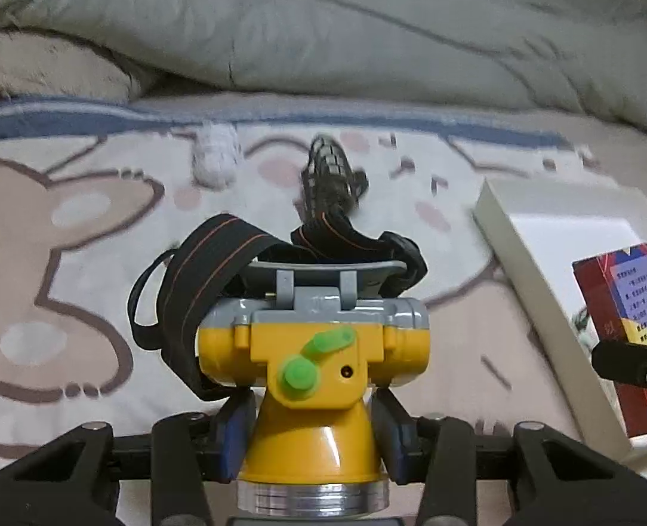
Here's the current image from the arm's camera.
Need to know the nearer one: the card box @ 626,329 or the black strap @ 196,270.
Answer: the black strap
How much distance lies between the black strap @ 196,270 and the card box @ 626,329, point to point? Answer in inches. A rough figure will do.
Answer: The distance is about 7 inches.
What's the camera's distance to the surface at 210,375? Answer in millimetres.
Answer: It's 125 millimetres away.
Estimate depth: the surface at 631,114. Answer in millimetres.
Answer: Close to 810 millimetres.
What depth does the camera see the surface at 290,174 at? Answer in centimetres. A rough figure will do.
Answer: Estimated at 48 centimetres.
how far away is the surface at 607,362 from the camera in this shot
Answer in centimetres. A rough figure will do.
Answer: Estimated at 17 centimetres.
